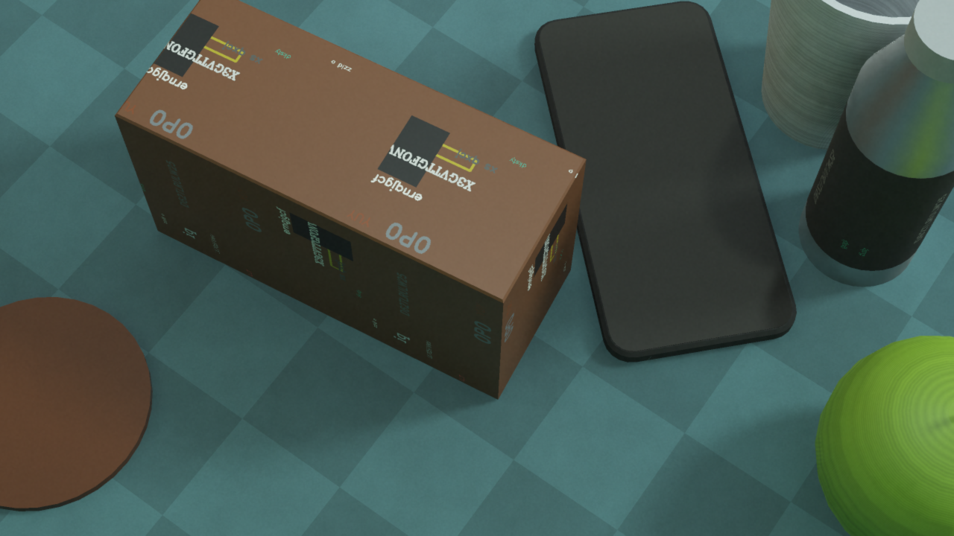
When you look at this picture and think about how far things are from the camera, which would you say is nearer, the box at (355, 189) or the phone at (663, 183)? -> Should be the box.
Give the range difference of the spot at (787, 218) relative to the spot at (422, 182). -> 9.8 cm more distance.
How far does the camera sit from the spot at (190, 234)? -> It's roughly 63.5 cm from the lens.
